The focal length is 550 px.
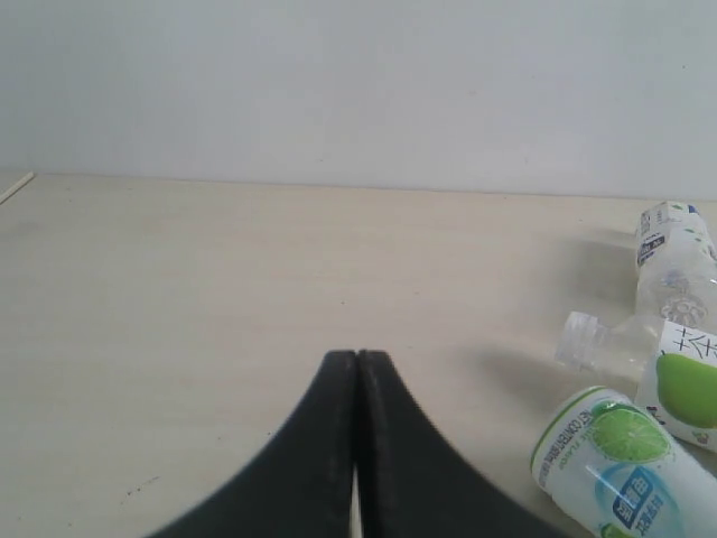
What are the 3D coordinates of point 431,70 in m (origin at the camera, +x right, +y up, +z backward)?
(0.084, 0.194, -0.617)

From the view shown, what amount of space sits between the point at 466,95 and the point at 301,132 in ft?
0.645

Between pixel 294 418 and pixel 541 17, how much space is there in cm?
60.0

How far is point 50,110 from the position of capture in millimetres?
648

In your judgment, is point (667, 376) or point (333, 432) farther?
point (667, 376)

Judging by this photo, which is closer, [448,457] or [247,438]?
[448,457]

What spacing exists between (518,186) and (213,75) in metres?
0.390

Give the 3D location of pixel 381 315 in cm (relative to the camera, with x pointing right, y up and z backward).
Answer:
(2.1, -6.1, -47.0)

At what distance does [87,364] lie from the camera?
407 millimetres

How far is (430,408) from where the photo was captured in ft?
1.251

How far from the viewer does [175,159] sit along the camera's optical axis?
682 millimetres

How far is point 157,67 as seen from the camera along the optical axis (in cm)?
61.8

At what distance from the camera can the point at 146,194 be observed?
2.163 feet

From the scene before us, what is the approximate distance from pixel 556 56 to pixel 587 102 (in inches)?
2.74

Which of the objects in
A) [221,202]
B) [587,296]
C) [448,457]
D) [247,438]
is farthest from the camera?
[221,202]

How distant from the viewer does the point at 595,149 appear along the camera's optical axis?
67.0 cm

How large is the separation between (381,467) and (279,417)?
312 mm

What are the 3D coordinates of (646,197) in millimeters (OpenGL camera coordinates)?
(368, 59, -705)

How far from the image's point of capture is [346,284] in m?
0.510

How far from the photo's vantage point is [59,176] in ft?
2.279

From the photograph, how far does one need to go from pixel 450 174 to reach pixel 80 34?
0.447 meters

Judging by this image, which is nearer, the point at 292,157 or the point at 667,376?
the point at 667,376

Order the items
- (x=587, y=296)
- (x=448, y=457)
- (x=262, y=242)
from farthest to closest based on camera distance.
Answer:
1. (x=262, y=242)
2. (x=587, y=296)
3. (x=448, y=457)
